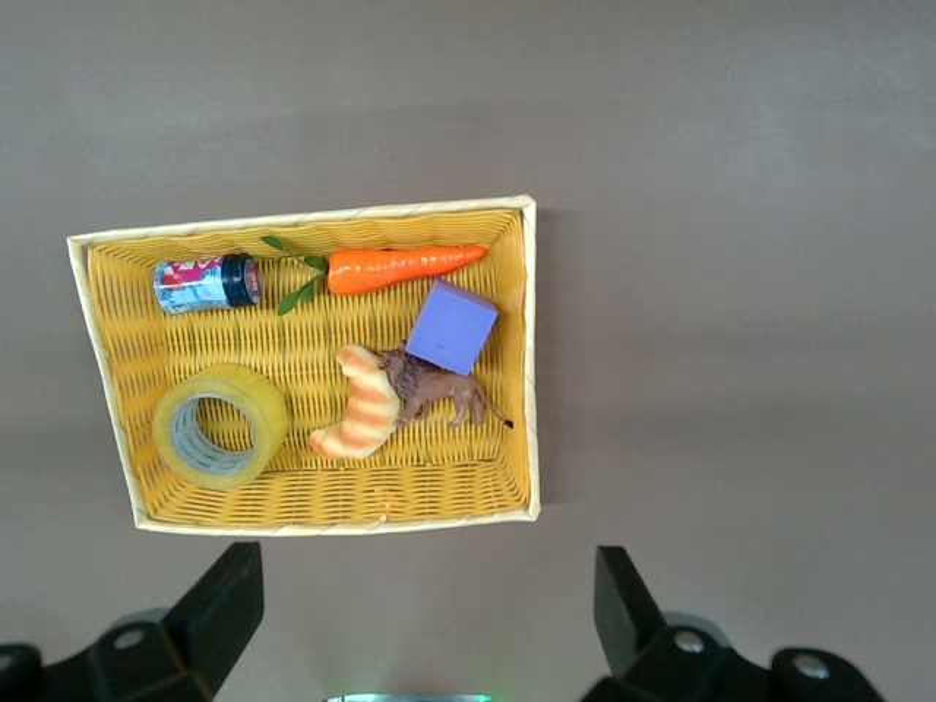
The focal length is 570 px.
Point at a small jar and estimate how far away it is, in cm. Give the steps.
Pixel: (223, 281)
Edge pixels: (204, 261), (209, 309)
Size in pixels = √((209 - 204)² + (309 - 261)²) = 48 px
Actual size ≈ 4.2 cm
Distance = focal length × actual size / size in pixels = 570 × 4.2 / 48 = 49.9 cm
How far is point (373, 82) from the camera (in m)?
0.498
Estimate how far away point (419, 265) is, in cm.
50.8
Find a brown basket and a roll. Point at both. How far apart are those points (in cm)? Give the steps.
Brown basket: at (436, 476), depth ≈ 56.9 cm
Roll: at (199, 461), depth ≈ 54.0 cm
Offset in the image plane ≈ 22.7 cm
Depth offset = 56.9 - 54.0 = 2.9 cm
Distance = √(offset in the image plane² + depth offset²) = √(22.7² + 2.9²) = 22.9 cm
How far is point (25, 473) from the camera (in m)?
0.591
